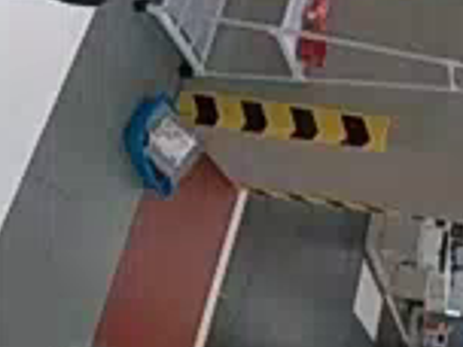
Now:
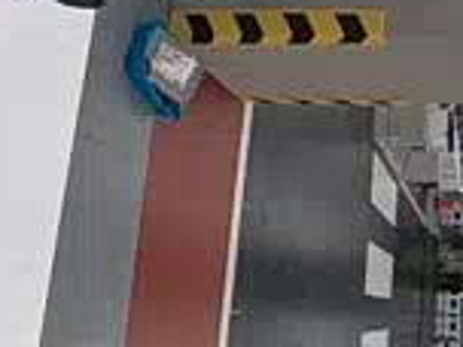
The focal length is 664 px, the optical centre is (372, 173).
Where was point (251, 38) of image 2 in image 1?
[255, 126]
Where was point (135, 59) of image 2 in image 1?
[134, 130]
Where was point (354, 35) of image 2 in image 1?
[357, 137]
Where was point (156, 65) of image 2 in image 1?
[155, 139]
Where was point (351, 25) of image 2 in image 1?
[355, 128]
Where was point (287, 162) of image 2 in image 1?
[273, 258]
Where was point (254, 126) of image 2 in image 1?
[245, 216]
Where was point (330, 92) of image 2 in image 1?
[324, 190]
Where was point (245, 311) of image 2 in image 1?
out of view
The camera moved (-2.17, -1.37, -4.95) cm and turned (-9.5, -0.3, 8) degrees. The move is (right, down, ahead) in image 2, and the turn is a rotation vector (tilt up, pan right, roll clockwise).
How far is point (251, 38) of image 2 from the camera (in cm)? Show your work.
Same point in image 1: (255, 126)
Lens distortion: small
Without the rotation = (255, 126) rotated by (9.5, 0.3, -8) degrees = (243, 31)
Shift in x = 243 - 251 = -8 px, too small to triangulate
Depth: about 242.0 cm
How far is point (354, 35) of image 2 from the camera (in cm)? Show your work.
Same point in image 1: (357, 137)
Lens distortion: small
Without the rotation = (357, 137) rotated by (9.5, 0.3, -8) degrees = (347, 27)
Shift in y = 27 - 35 = -8 px, too small to triangulate
Depth: about 234.0 cm
